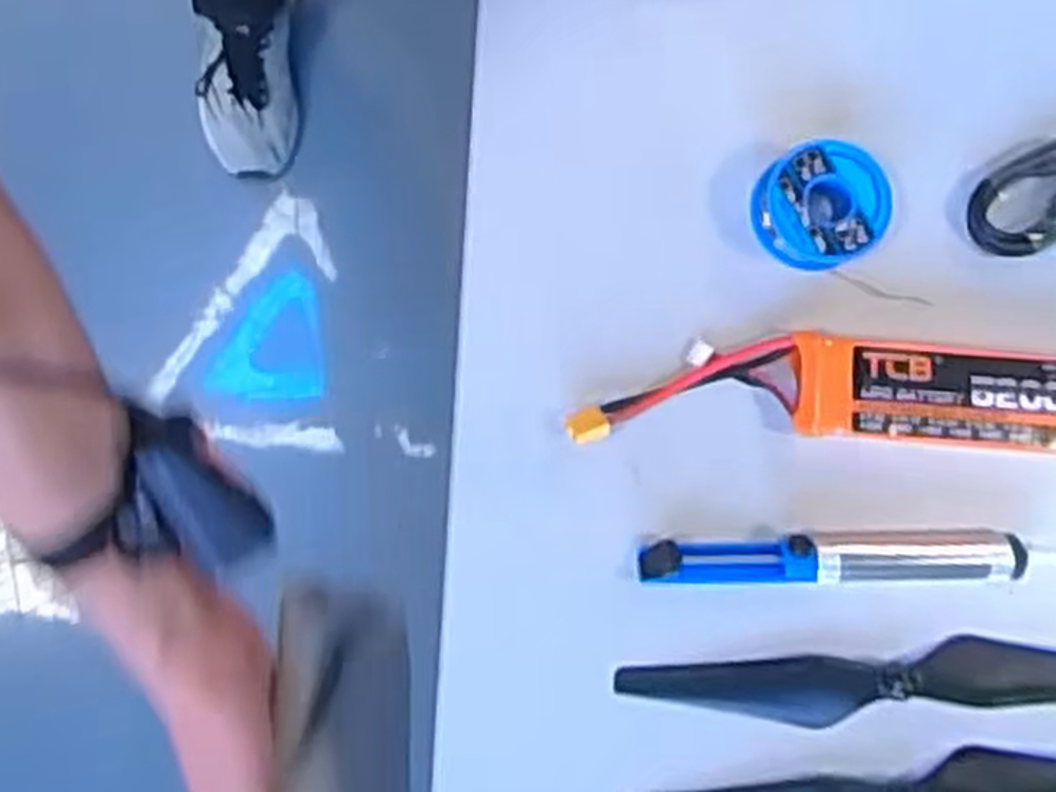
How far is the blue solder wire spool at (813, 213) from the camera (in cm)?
49.8
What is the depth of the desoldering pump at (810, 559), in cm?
48.0
